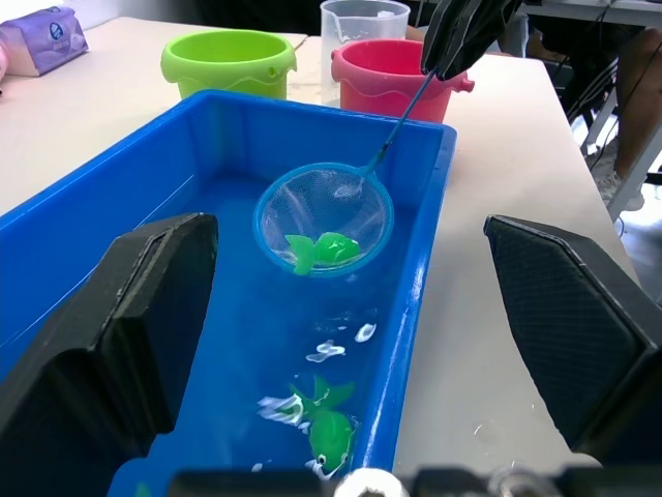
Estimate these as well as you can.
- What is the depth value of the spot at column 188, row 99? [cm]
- Maybe 29.9 centimeters.
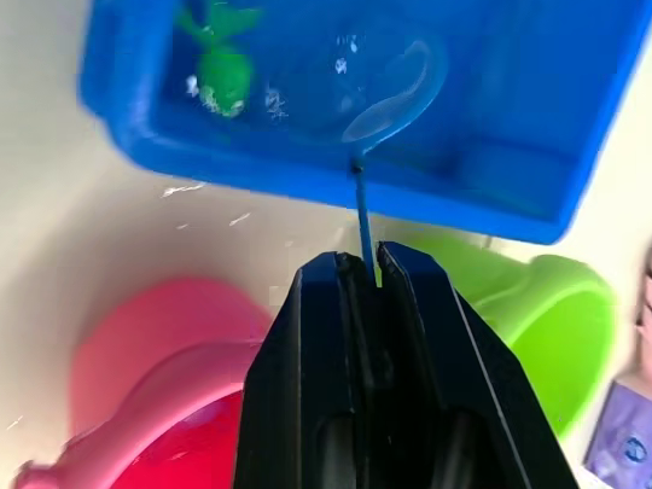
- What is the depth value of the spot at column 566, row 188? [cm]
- Maybe 23.1 centimeters.
